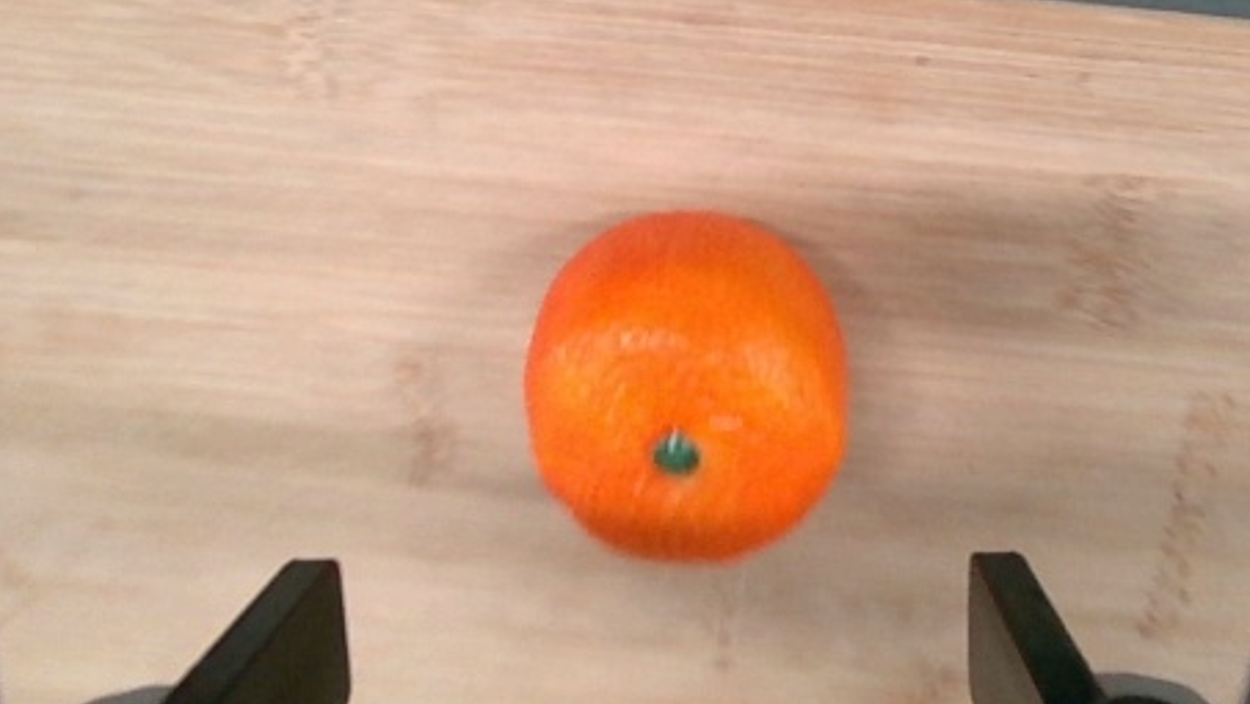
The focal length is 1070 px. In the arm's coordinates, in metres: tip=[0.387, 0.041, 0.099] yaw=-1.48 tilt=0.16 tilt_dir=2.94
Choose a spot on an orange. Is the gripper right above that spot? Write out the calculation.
Orange: at (685, 368)
Going straight down, the gripper lands at: (682, 506)
Error right in the picture: about 0.001 m
Error up in the picture: about 0.027 m
Picture right, in the arm's axes = (cos(yaw), sin(yaw)) = (cos(-1.48), sin(-1.48)) = (0.091, -0.996)
Picture up, in the arm's axes = (-sin(yaw), cos(yaw)) = (0.996, 0.091)
Move = error right * picture right + error up * picture up = 0.001 * (0.091, -0.996) + 0.027 * (0.996, 0.091) = (0.027, 0.001) m
New position = tip + move = (0.387, 0.041) + (0.027, 0.001) = (0.414, 0.042) m
Distance to move = sqrt(0.027^2 + 0.001^2) = 0.027 m
Lined up (within 0.02 m)? 0.027 >= 0.02, so no
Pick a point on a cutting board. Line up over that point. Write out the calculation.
Cutting board: at (274, 180)
Going straight down, the gripper lands at: (682, 506)
Error right in the picture: about -0.097 m
Error up in the picture: about 0.052 m
Picture right, in the arm's axes = (cos(yaw), sin(yaw)) = (cos(-1.48), sin(-1.48)) = (0.091, -0.996)
Picture up, in the arm's axes = (-sin(yaw), cos(yaw)) = (0.996, 0.091)
Move = error right * picture right + error up * picture up = -0.097 * (0.091, -0.996) + 0.052 * (0.996, 0.091) = (0.043, 0.101) m
New position = tip + move = (0.387, 0.041) + (0.043, 0.101) = (0.430, 0.142) m
Distance to move = sqrt(0.043^2 + 0.101^2) = 0.110 m
Lined up before the move (within 0.02 m)? 0.110 >= 0.02, so no
